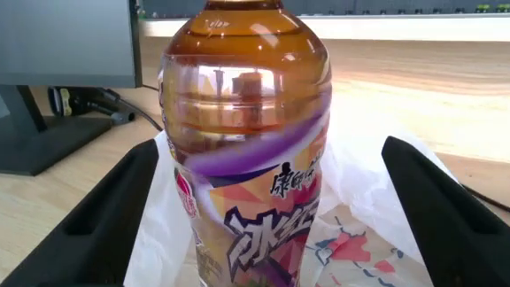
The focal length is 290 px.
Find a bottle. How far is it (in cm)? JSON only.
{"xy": [245, 96], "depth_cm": 8.8}
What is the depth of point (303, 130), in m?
0.097
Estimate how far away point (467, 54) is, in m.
0.363
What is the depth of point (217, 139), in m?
0.094
